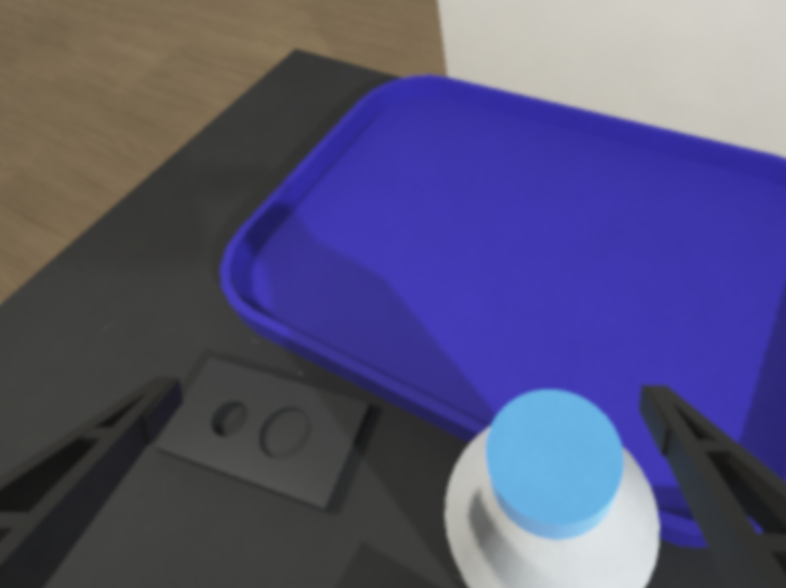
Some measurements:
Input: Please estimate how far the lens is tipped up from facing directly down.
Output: 36 deg
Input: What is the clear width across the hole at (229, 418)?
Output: 19 mm
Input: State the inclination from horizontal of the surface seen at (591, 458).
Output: 0 deg
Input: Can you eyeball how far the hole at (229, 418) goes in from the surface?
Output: 7 mm
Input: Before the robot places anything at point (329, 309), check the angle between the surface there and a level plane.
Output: 0 deg
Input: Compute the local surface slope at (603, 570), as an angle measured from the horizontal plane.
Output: 61 deg
